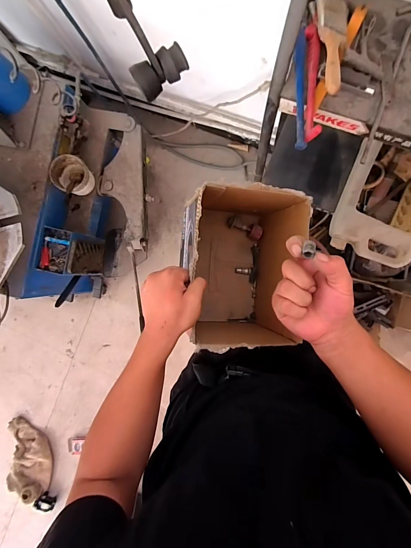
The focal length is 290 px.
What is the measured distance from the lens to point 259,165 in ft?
2.554

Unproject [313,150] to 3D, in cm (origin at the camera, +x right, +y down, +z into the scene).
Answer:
(32.0, -36.7, 87.1)

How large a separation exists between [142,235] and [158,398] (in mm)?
793

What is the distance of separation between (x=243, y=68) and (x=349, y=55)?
0.713 metres

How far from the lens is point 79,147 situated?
107.1 centimetres

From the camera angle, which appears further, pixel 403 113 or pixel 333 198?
pixel 333 198

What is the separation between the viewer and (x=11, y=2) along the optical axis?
1.062m

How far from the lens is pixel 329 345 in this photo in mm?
375

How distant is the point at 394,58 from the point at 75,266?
1.006 m

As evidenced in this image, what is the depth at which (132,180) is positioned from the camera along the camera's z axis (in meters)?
1.108

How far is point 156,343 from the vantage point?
41.3cm

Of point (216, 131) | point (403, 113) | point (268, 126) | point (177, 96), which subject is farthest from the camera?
point (216, 131)

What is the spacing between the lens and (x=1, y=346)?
1.481m

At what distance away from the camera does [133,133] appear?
1.097 meters

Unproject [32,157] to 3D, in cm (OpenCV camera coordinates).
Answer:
(-57.3, -38.6, 98.1)

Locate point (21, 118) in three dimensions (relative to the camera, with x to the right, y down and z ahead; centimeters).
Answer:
(-60.1, -50.6, 96.5)

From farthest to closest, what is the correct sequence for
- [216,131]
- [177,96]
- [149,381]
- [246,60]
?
[216,131], [177,96], [246,60], [149,381]

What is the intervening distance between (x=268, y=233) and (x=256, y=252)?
55 millimetres

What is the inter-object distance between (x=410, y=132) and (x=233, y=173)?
0.939 metres

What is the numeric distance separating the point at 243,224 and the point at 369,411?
41.2cm

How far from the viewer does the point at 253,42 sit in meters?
0.977

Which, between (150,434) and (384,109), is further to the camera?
(384,109)

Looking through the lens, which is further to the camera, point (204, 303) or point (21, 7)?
point (21, 7)
